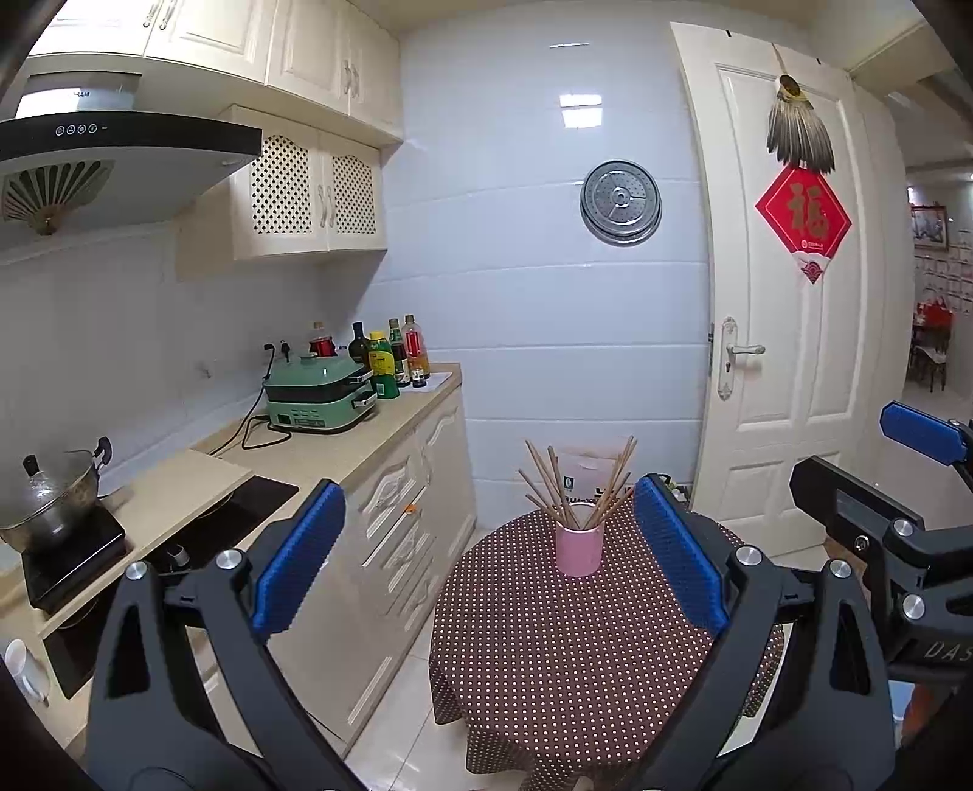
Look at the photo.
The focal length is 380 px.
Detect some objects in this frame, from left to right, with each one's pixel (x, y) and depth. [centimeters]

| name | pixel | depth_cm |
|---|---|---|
| green electric cooker | [311, 392] | 96.9 |
| dark glass bottle | [358, 350] | 124.3 |
| green bottle | [381, 360] | 122.6 |
| dark glass bottle | [396, 342] | 135.4 |
| pink cup | [579, 554] | 53.8 |
| wooden chopstick | [608, 499] | 56.1 |
| round gray lid | [621, 203] | 111.6 |

